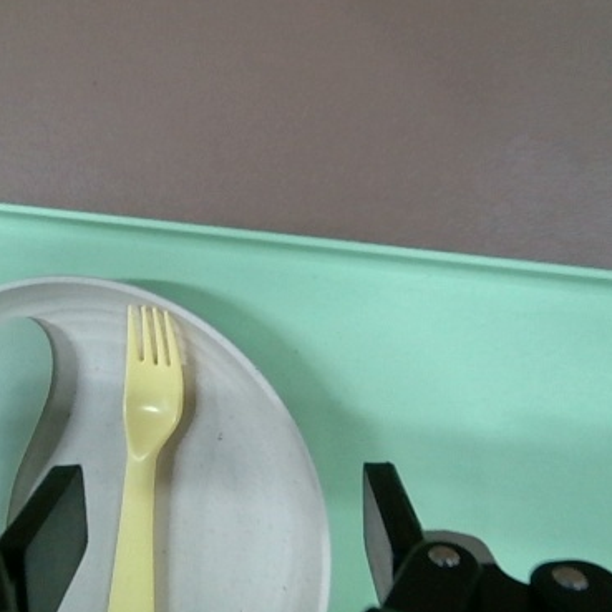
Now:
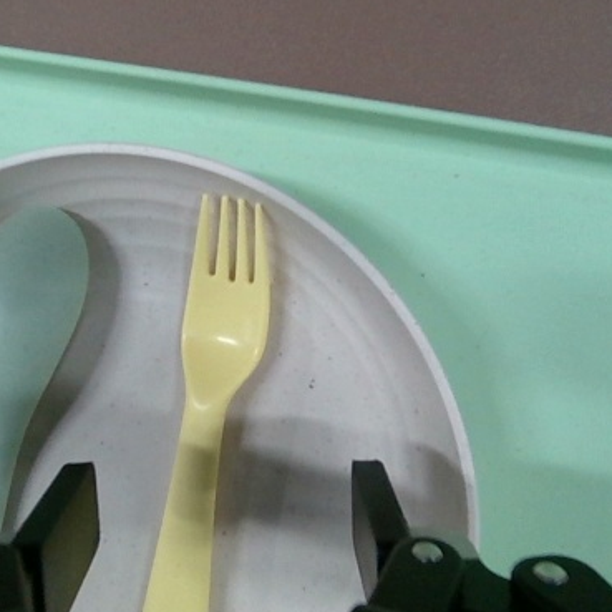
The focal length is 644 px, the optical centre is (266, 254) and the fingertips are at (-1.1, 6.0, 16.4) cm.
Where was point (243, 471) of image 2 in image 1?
[174, 504]
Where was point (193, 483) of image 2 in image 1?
[136, 512]
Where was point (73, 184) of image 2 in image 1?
[39, 301]
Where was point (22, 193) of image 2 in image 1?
[2, 308]
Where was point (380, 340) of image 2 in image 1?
[261, 404]
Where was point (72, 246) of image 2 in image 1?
[40, 345]
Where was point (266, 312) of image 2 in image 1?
[180, 387]
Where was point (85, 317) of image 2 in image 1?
[52, 396]
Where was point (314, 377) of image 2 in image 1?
[221, 431]
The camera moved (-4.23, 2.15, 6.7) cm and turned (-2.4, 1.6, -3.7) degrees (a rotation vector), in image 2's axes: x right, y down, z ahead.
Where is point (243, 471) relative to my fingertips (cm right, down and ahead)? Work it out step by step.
Same point in image 1: (174, 504)
Lens distortion: small
Without the rotation = (174, 504) rotated by (2.4, -1.6, 3.7) degrees = (142, 468)
Shift in x = 142 - 243 = -101 px
Pixels from centre = 142 - 266 = -124 px
Depth = (focal length × move right - pixels from centre × move ahead) / shift = (644 × (-4.23) - (-124) × 6.7) / (-101) = (-2724.12 - (-830.8)) / (-101) = -1893.32 / (-101) = 18.7 cm
Right of the camera = (x - centre x) × depth / focal length = (243 - 266) × 18.7 / 644 = -0.7 cm
Down from the camera = (y - centre y) × depth / focal length = (471 - 254) × 18.7 / 644 = 6.3 cm
Offset = (right, down, depth) - fingertips = (-0.7, 6.3, 18.7) - (-1.1, 6.0, 16.4) = (0.4, 0.3, 2.3) cm
Is that point where the fingertips would close? no
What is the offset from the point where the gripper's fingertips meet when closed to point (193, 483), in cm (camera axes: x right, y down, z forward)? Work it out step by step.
Same point in image 1: (136, 512)
Lens distortion: small
Without the rotation = (136, 512) rotated by (2.4, -1.6, 3.7) degrees = (104, 473)
Shift in x = 104 - 193 = -89 px
Pixels from centre = 104 - 266 = -162 px
Depth = (focal length × move right - pixels from centre × move ahead) / shift = (644 × (-4.23) - (-162) × 6.7) / (-89) = (-2724.12 - (-1085.4)) / (-89) = -1638.72 / (-89) = 18.4 cm
Right of the camera = (x - centre x) × depth / focal length = (193 - 266) × 18.4 / 644 = -2.1 cm
Down from the camera = (y - centre y) × depth / focal length = (483 - 254) × 18.4 / 644 = 6.5 cm
Offset = (right, down, depth) - fingertips = (-2.1, 6.5, 18.4) - (-1.1, 6.0, 16.4) = (-1.0, 0.5, 2.0) cm
Is that point where the fingertips would close? no
